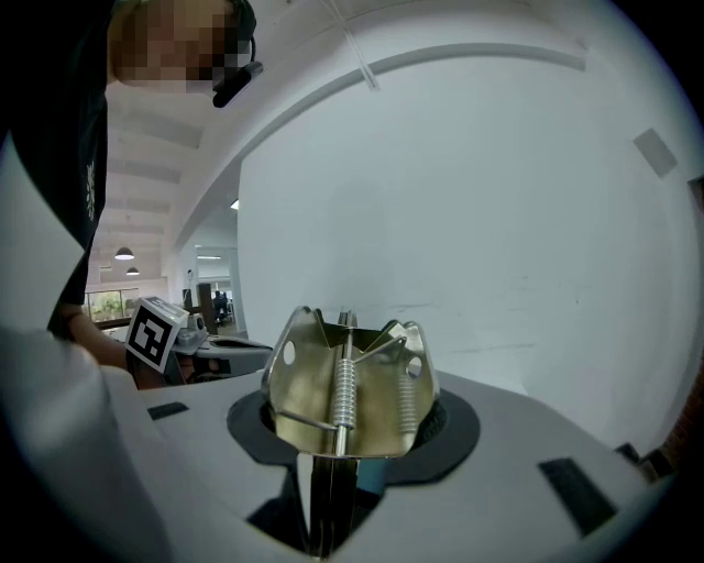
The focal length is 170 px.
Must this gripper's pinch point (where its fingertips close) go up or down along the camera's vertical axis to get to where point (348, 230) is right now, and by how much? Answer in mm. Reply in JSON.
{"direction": "up", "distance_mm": 236}

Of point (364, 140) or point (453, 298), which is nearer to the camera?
point (453, 298)

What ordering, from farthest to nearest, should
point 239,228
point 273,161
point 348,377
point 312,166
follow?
point 239,228 > point 273,161 > point 312,166 > point 348,377

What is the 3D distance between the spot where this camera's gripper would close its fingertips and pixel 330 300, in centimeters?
54.9

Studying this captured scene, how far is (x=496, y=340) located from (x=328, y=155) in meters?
0.937

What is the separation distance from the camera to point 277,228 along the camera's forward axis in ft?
2.545

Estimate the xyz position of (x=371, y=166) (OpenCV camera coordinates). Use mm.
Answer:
(62, -421, 545)

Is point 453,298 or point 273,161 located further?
point 273,161

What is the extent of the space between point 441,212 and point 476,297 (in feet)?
0.901

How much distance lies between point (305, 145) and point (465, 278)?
92.0 cm

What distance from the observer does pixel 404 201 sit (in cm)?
50.3

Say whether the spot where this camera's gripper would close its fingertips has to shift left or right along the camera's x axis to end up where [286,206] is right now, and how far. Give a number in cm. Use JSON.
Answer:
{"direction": "left", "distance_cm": 32.7}

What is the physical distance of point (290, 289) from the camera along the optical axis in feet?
2.453

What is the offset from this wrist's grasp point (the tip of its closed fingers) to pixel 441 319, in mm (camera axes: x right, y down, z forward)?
(274, 69, 360)

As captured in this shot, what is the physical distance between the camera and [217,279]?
13.481ft

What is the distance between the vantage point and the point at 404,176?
1.629ft

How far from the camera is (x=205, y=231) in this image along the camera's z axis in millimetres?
3164

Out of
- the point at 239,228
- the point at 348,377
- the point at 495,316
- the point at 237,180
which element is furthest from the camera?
the point at 237,180

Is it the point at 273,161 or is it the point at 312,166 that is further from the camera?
the point at 273,161

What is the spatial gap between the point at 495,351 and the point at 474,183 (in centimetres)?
51.8

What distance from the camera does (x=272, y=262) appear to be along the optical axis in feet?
2.640

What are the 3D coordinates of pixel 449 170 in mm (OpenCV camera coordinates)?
(302, -347, 430)

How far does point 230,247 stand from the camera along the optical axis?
12.744ft

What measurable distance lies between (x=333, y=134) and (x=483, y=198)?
671 millimetres

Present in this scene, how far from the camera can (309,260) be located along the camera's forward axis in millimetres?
687

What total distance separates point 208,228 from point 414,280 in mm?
4746

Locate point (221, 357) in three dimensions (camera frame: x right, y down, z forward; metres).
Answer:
(-0.155, 0.091, 0.152)
